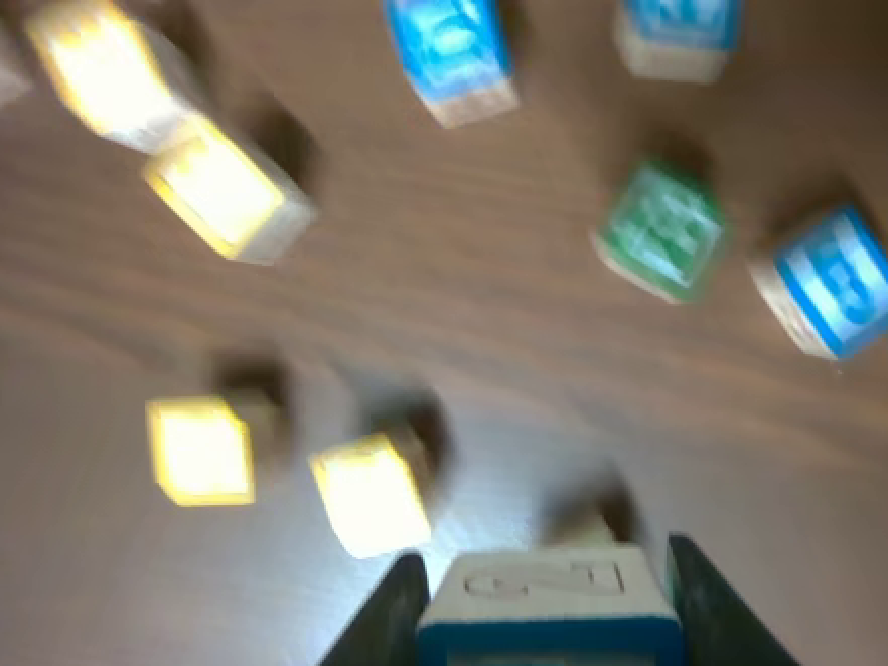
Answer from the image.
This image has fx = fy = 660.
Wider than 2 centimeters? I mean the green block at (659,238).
yes
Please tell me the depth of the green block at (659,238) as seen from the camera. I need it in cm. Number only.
20.6
